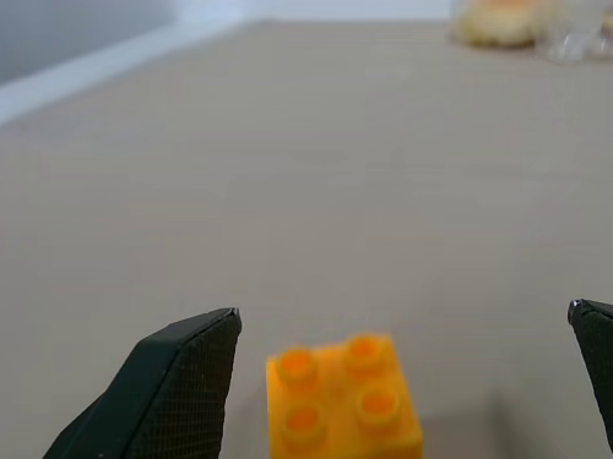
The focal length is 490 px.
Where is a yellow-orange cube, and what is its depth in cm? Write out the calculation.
Location: (343, 438)
Opposite edges: (271, 455), (420, 426)
Span in pixels = sqrt((420 - 271)**2 + (455 - 426)**2) = 152 px
Physical span ~ 3.2 cm
Distance from the camera = focal length * physical span / span in pixels = 490 * 3.2 / 152 = 10.3 cm
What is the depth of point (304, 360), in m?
0.118
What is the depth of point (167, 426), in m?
0.066
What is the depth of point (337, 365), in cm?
12.0
